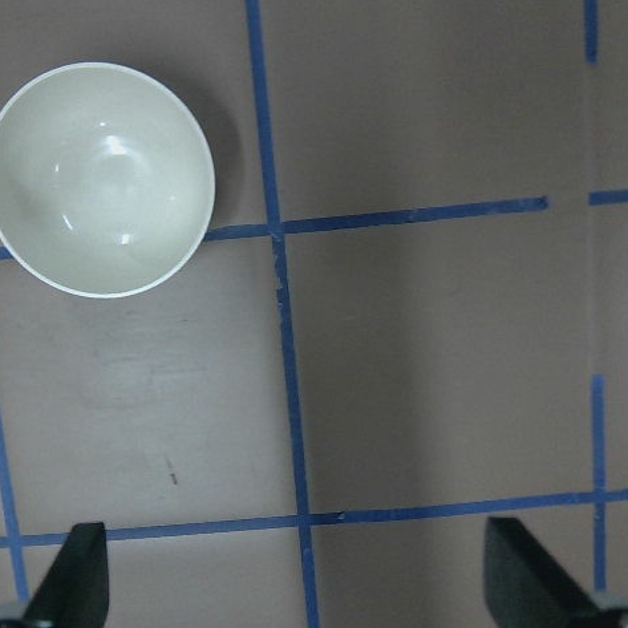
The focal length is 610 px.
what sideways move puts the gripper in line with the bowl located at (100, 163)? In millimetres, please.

114 left

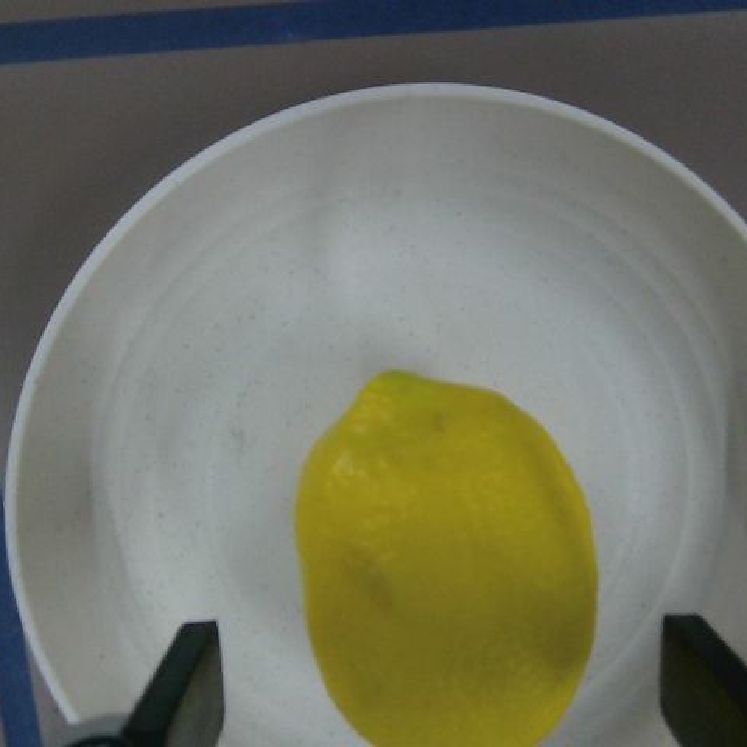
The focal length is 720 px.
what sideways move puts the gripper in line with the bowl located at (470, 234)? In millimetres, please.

10 right

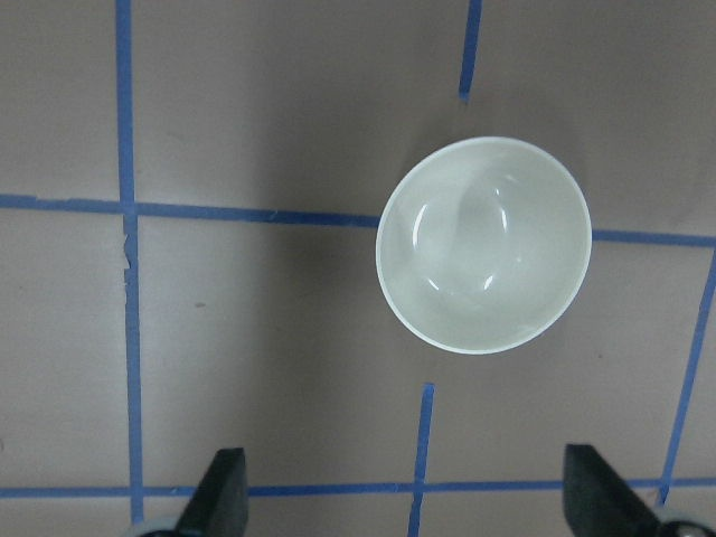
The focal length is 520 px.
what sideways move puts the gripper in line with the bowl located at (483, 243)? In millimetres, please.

94 right

